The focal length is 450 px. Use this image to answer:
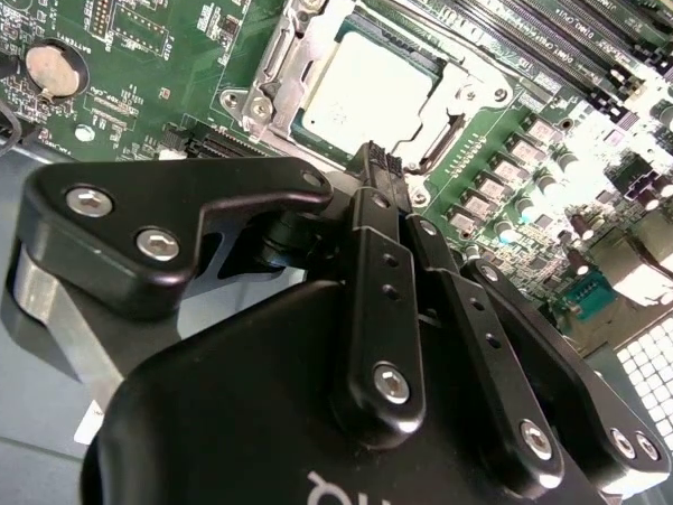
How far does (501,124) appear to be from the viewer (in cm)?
18.7

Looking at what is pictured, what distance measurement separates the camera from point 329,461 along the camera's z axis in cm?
6.1

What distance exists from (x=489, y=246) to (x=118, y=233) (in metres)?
0.192

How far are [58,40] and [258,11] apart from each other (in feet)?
0.266

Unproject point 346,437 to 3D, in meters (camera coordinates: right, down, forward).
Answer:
(0.002, 0.027, 0.065)

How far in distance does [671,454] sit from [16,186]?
29.1 centimetres

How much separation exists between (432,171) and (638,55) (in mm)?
87

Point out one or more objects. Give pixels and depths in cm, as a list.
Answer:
- cpu (365, 82): 17.1 cm
- metal-framed socket (278, 57): 16.9 cm

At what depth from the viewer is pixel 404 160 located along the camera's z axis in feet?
0.629

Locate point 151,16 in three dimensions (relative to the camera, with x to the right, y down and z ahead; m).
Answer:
(-0.070, -0.090, 0.168)

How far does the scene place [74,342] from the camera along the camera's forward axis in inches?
2.86

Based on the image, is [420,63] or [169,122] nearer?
[420,63]

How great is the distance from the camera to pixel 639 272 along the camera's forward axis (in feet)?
0.640

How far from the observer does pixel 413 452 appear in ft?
0.224

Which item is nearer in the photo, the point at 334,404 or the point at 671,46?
the point at 334,404

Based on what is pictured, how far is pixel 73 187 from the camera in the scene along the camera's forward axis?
0.247 feet

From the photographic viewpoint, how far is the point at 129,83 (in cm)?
18.4

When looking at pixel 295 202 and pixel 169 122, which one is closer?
pixel 295 202
